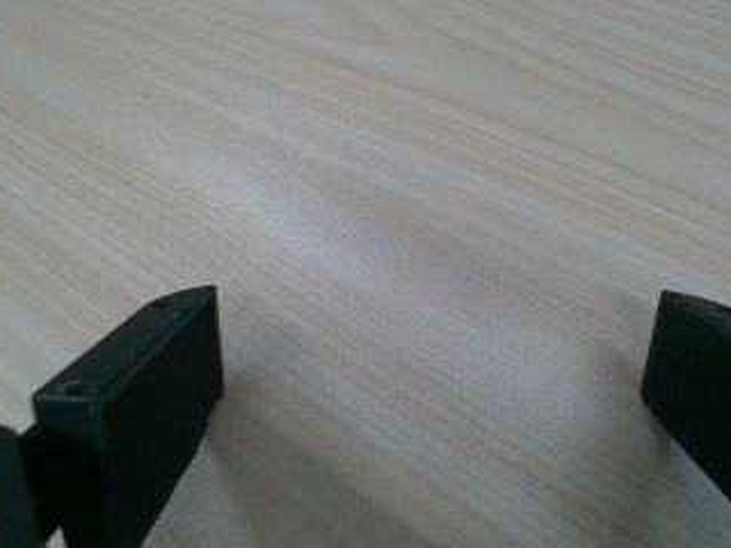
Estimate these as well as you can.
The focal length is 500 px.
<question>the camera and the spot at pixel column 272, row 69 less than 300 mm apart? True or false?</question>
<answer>true</answer>
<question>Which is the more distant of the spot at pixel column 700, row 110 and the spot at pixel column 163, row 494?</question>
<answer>the spot at pixel column 700, row 110</answer>
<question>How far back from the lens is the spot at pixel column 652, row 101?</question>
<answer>137 mm</answer>
